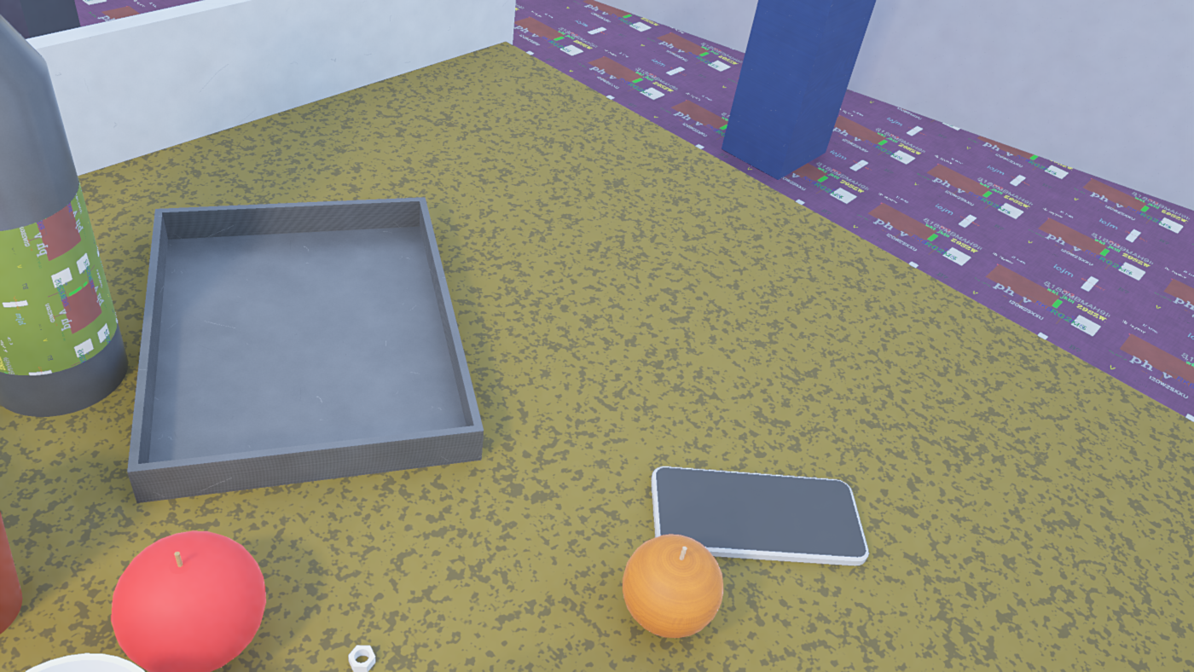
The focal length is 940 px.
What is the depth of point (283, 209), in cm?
80.6
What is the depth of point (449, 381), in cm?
71.4
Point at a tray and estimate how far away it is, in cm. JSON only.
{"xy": [297, 349], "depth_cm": 71.8}
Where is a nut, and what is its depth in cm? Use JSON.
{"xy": [360, 652], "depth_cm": 54.1}
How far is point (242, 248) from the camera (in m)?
0.80
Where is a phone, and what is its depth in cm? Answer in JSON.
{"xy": [760, 515], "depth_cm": 64.9}
